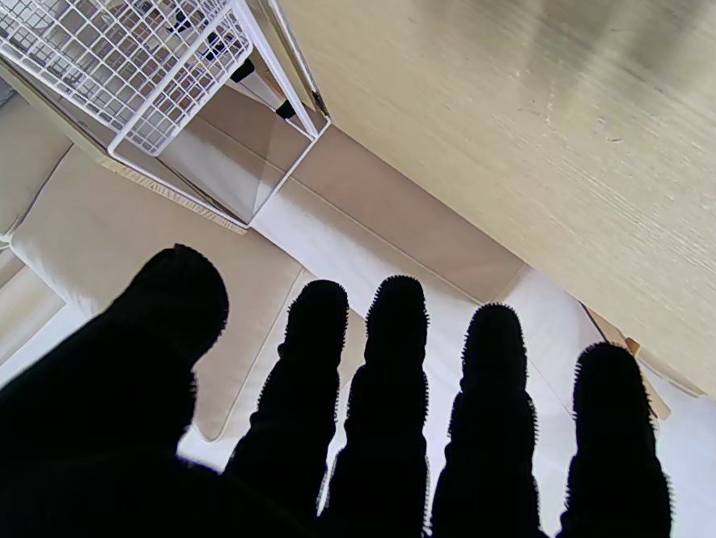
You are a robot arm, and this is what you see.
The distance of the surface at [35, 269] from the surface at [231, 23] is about 16.6 in.
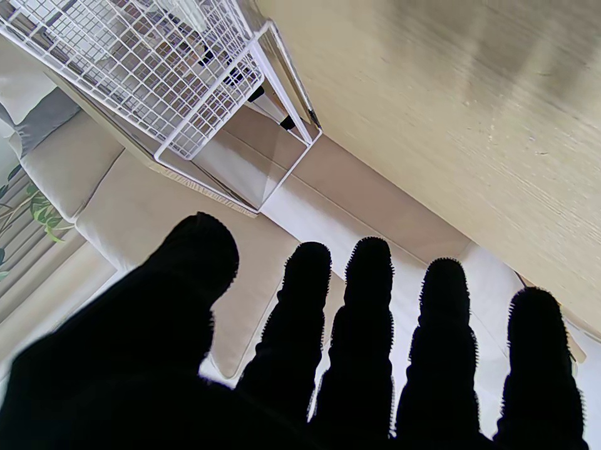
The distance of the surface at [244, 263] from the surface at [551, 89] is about 18.4 in.
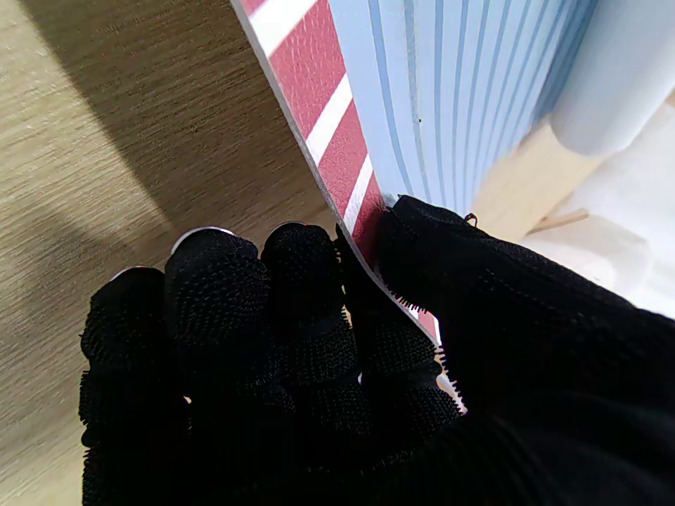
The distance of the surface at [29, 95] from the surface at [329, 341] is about 2.9 in.
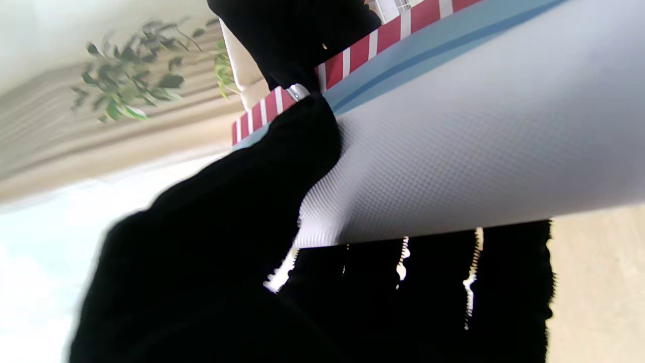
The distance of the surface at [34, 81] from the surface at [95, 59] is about 5.9 in.
